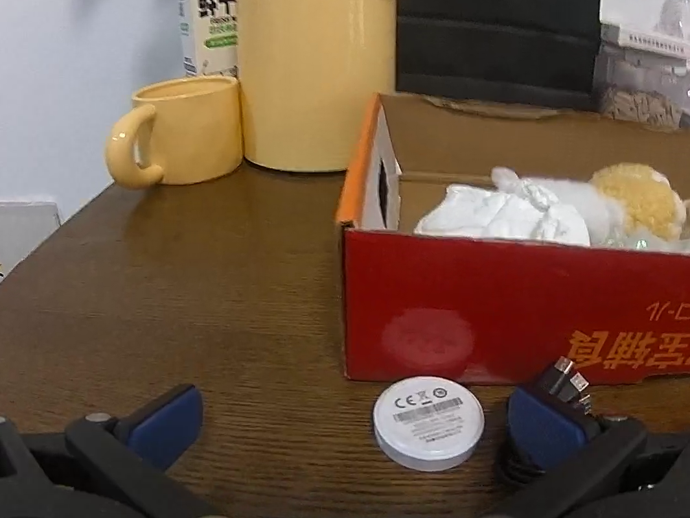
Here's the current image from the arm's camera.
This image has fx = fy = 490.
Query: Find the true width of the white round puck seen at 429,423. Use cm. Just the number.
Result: 4.0
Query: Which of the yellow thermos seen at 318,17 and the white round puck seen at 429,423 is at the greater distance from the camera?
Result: yellow thermos
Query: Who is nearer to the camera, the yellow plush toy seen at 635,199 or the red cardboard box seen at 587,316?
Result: red cardboard box
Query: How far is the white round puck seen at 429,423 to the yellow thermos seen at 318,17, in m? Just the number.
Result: 0.302
